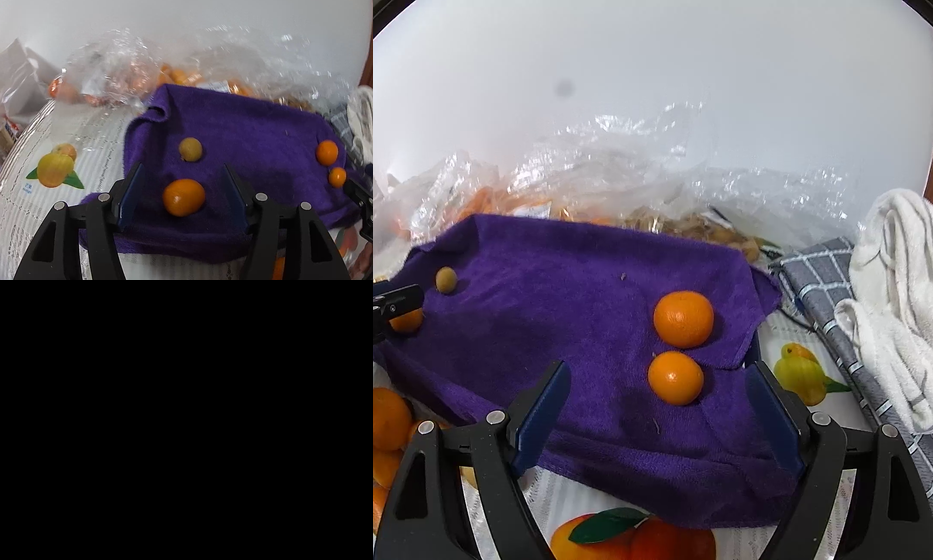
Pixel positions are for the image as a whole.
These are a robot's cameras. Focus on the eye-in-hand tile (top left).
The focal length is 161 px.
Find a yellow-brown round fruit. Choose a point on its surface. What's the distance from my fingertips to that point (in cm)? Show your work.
Where the fingertips would meet: at (182, 166), depth ~ 13.1 cm
Yellow-brown round fruit: at (191, 149), depth ~ 16.7 cm
Forward = object depth - fingertip depth = 16.7 - 13.1 = 3.6 cm
Right of the fingertips ~ 0.9 cm
Down from the fingertips ~ -0.9 cm
Total distance = sqrt(forward**2 + right**2 + down**2) = sqrt(3.6**2 + 0.9**2 + (-0.9)**2) = 3.8 cm
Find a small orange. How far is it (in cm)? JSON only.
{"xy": [184, 197], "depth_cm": 11.6}
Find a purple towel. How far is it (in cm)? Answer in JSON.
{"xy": [251, 131], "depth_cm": 22.9}
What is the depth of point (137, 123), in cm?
16.2
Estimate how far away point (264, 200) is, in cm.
7.0
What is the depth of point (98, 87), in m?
0.22
